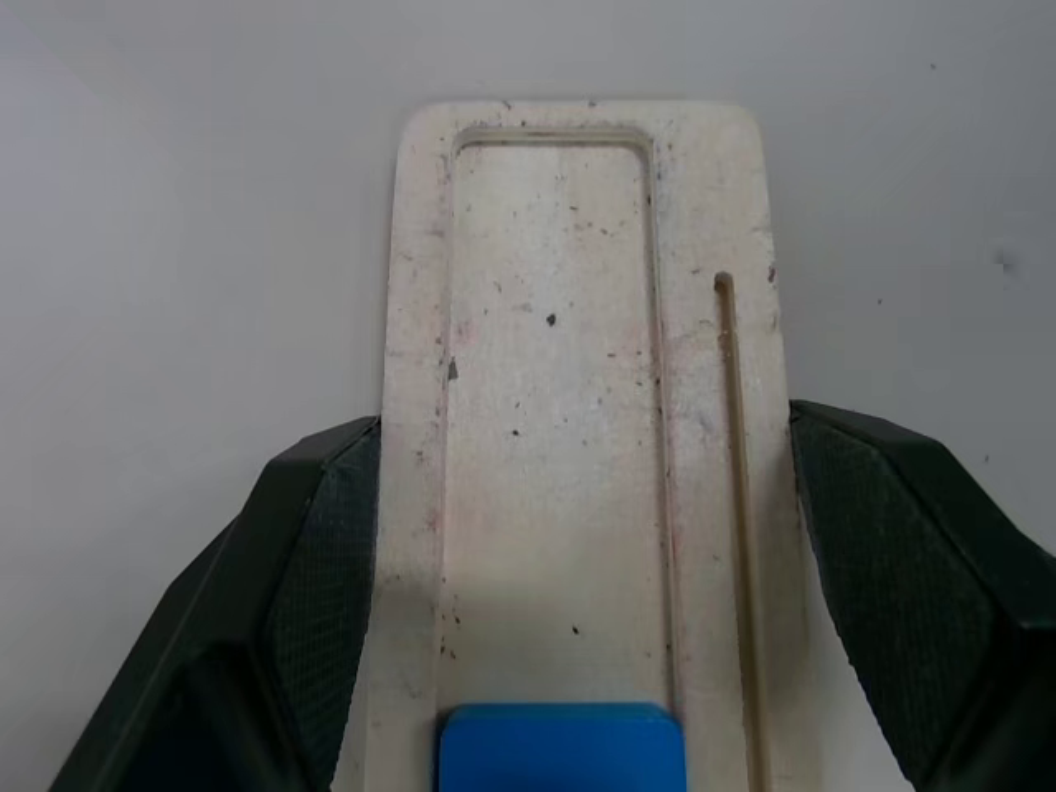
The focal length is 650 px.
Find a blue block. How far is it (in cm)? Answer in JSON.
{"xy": [497, 746], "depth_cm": 8.1}
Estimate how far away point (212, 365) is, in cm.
10.0
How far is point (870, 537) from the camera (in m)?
0.077
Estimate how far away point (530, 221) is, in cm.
10.5
